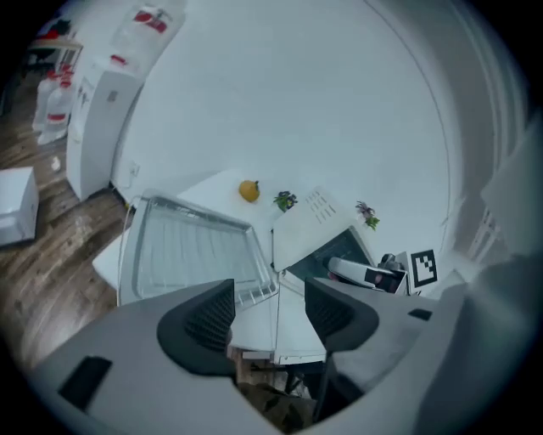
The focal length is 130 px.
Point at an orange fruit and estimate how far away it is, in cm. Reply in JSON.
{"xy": [248, 191], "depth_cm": 53.7}
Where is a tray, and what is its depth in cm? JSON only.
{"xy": [191, 251], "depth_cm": 22.3}
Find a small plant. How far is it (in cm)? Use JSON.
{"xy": [284, 201], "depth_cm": 61.0}
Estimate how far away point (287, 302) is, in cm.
31.8
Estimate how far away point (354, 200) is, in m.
0.674
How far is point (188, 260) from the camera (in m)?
0.208
